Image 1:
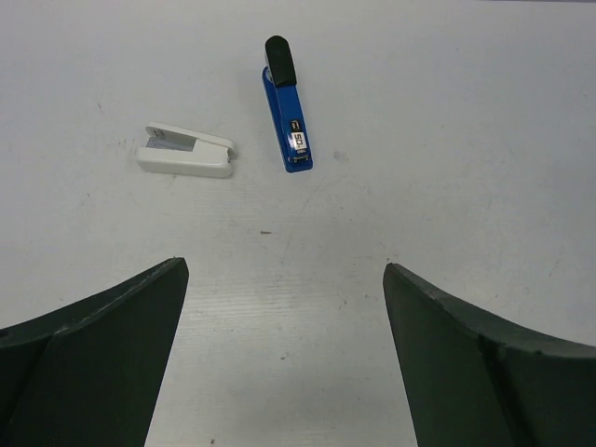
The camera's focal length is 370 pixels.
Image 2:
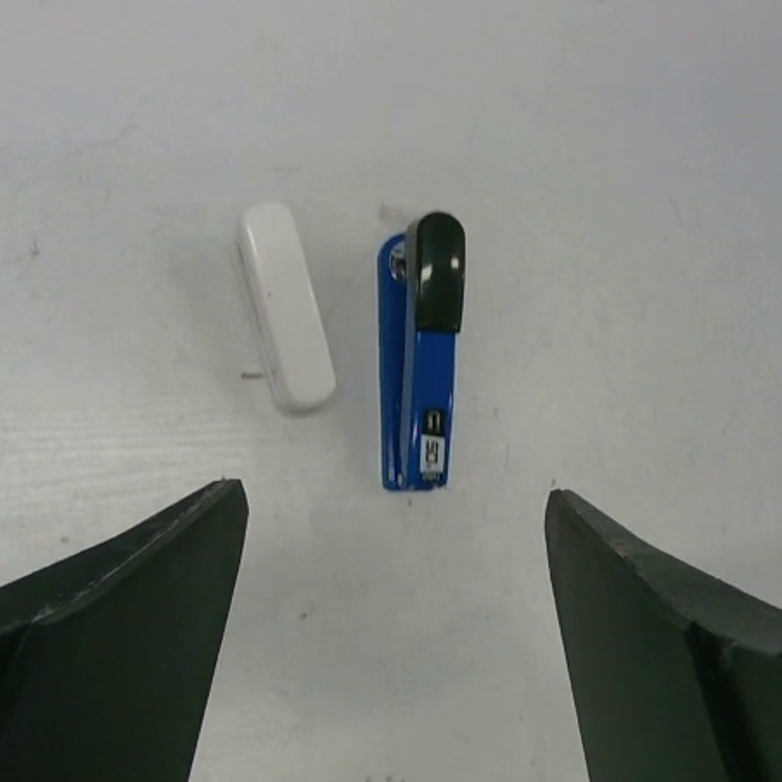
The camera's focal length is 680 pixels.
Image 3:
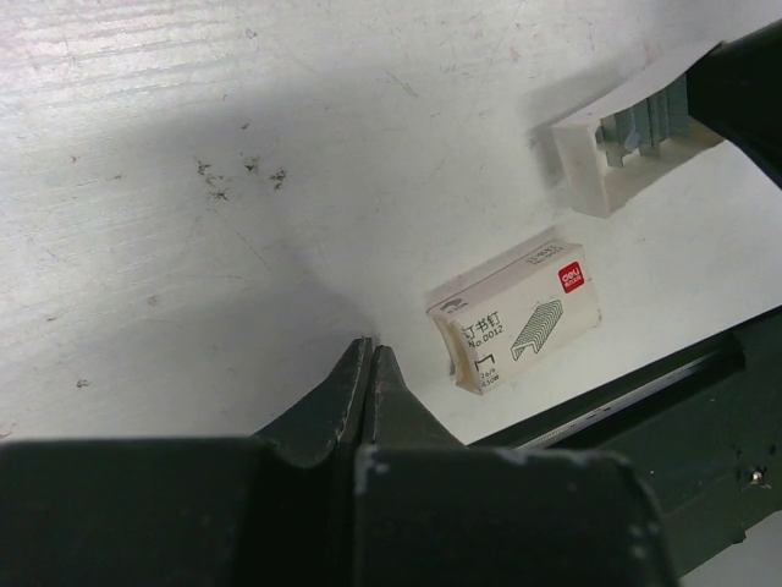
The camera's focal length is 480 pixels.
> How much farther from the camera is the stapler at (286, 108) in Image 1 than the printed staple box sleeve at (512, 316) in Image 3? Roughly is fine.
25 centimeters
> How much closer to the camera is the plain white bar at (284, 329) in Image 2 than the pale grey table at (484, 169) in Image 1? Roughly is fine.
11 centimeters
